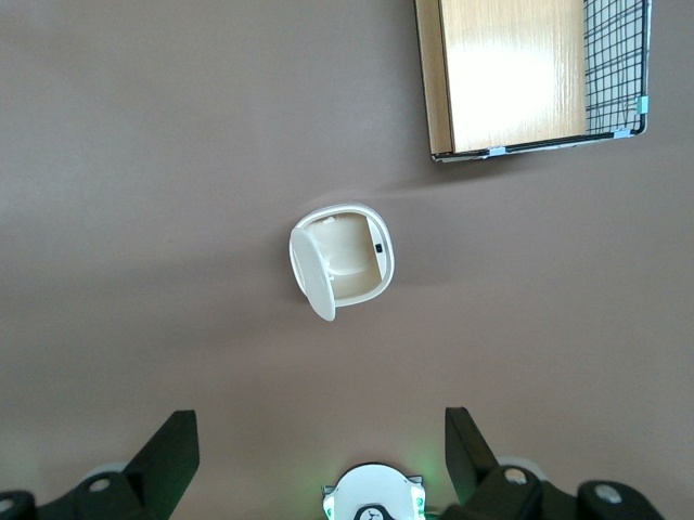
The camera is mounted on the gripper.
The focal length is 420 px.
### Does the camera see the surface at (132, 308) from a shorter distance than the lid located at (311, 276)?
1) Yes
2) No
2)

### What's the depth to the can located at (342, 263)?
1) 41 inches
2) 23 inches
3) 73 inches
2)

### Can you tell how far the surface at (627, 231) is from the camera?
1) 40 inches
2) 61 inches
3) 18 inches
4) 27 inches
4)

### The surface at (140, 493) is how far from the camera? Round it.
4 inches

